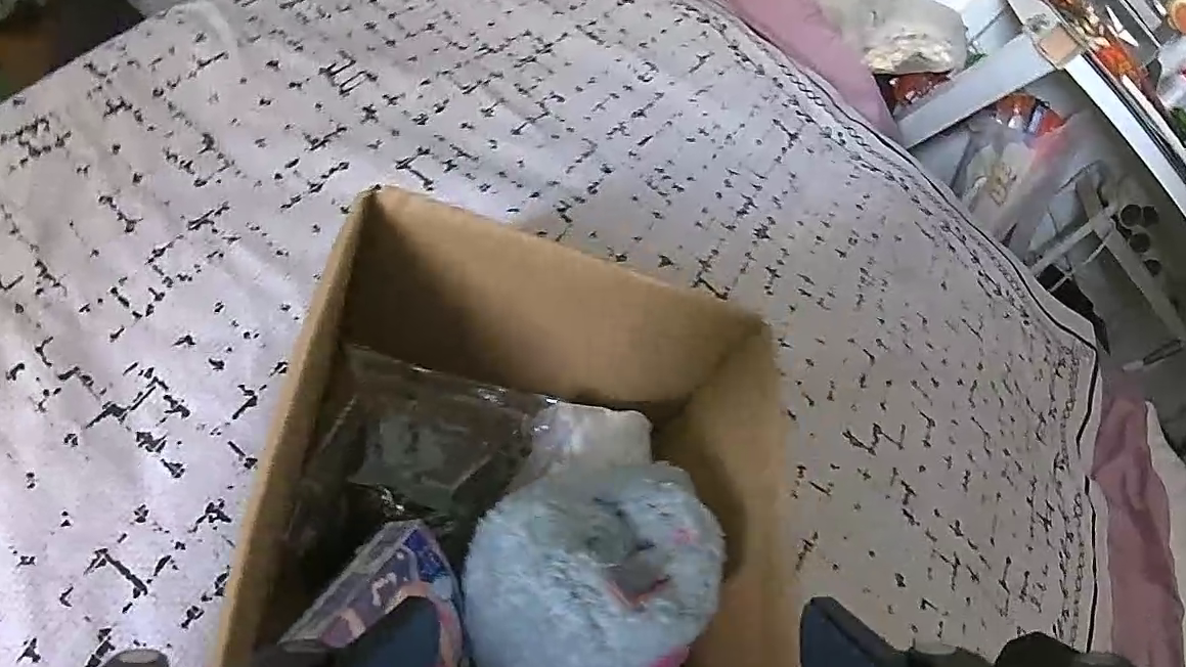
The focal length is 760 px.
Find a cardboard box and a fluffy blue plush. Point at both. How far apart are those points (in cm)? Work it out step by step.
Cardboard box: pixel (428, 283), depth ≈ 26.0 cm
Fluffy blue plush: pixel (593, 575), depth ≈ 20.8 cm
Gap in the image plane ≈ 11.0 cm
Depth gap = 26.0 − 20.8 = 5.2 cm
Total distance = √(gap in the image plane² + depth gap²) = √(11.0² + 5.2²) = 12.2 cm
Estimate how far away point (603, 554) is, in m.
0.212
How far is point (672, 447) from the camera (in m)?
0.317
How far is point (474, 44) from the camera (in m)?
0.450
